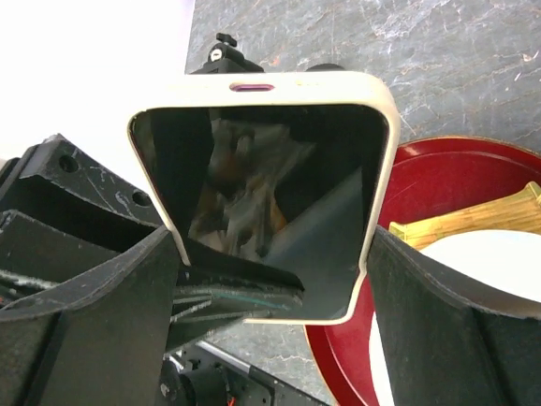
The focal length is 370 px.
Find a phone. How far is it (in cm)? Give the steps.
Position in the image: (267, 166)
Edges: (153, 197), (382, 197)
Size in the image = 382 - 153 = 229 px
Actual size: about 7.4 cm
Distance from the camera = focal length * actual size / size in the image = 370 * 7.4 / 229 = 12.0 cm
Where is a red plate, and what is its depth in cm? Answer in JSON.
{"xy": [442, 176], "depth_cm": 35.7}
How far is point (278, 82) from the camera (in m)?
0.10
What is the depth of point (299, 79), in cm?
9.6
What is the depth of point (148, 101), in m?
0.10
